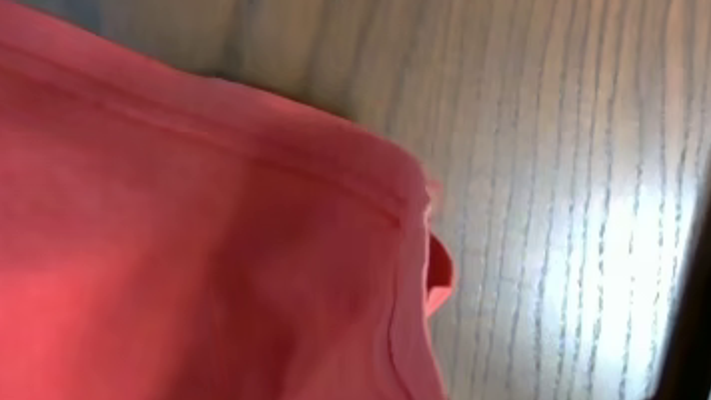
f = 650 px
Question: From where this photo was taken, how far away is the spot at (490, 131) (centimetres)? Return JSON.
Answer: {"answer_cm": 20.6}

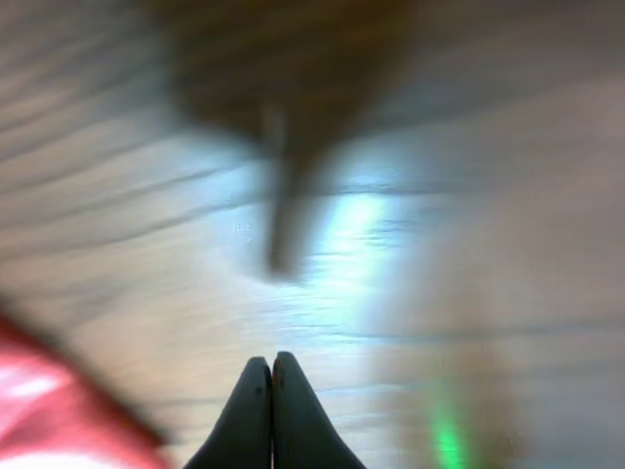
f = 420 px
Question: From where this photo was taken, how far away is the spot at (55, 373) (centimetres)? Return JSON.
Answer: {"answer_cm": 13.4}

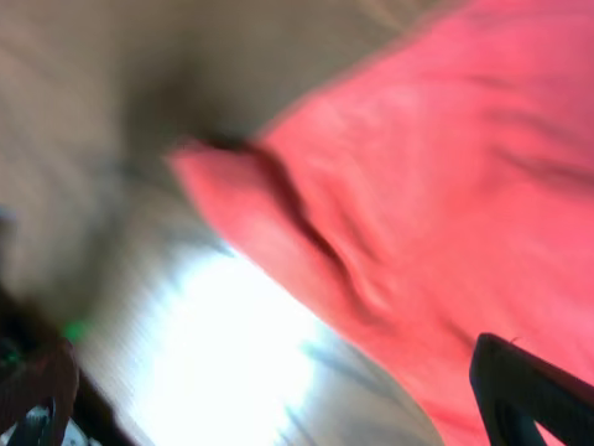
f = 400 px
Question: From where this photo was taken, how far away is the spot at (410, 89) (centimetres)? Return JSON.
Answer: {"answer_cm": 26.8}

